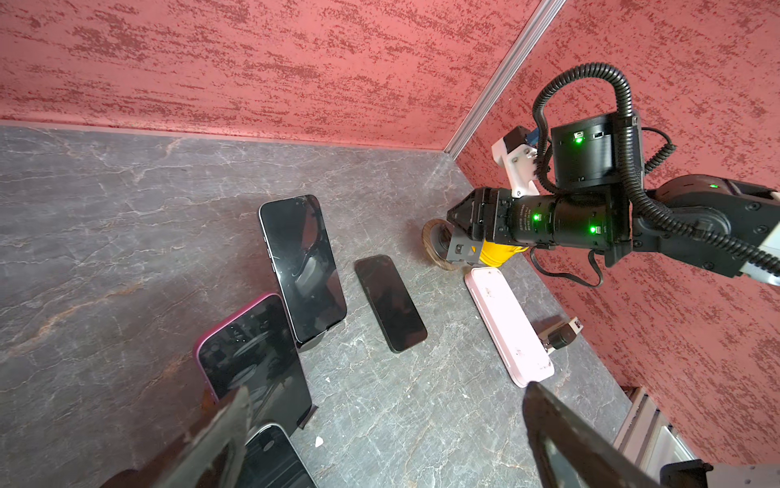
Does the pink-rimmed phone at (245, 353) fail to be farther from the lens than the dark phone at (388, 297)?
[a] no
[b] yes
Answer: b
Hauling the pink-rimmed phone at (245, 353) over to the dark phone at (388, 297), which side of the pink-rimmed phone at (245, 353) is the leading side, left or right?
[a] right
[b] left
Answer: a
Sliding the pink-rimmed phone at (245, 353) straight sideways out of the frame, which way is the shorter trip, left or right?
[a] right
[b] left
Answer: b
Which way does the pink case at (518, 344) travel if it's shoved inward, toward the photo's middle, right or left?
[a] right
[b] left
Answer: b
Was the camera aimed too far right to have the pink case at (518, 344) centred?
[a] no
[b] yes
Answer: a
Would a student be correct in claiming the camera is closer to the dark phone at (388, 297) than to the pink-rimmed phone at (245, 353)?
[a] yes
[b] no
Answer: b
